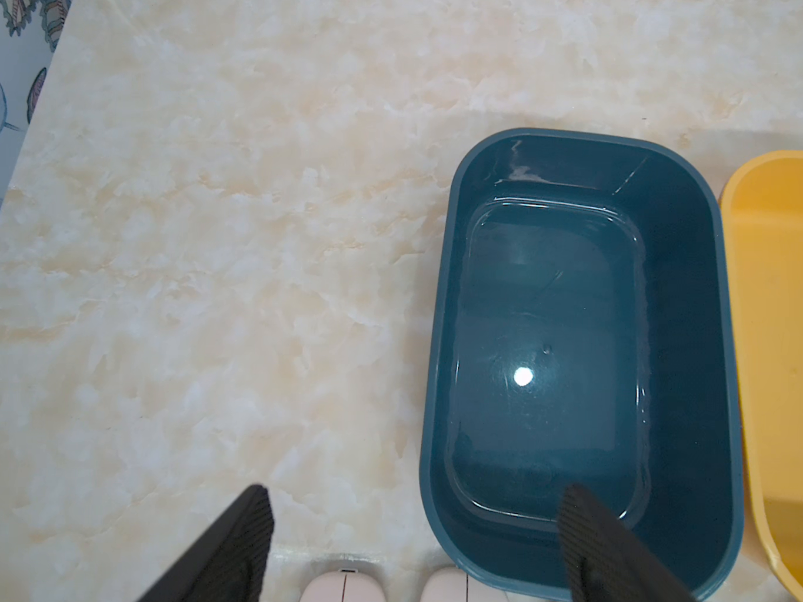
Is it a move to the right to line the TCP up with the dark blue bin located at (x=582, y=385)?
yes
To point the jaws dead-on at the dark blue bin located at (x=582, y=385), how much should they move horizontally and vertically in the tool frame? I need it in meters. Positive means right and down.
[0.113, 0.094]
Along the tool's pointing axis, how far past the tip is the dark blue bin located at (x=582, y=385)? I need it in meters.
0.153
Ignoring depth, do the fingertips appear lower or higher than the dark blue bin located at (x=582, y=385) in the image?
lower
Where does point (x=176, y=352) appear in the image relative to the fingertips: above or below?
above
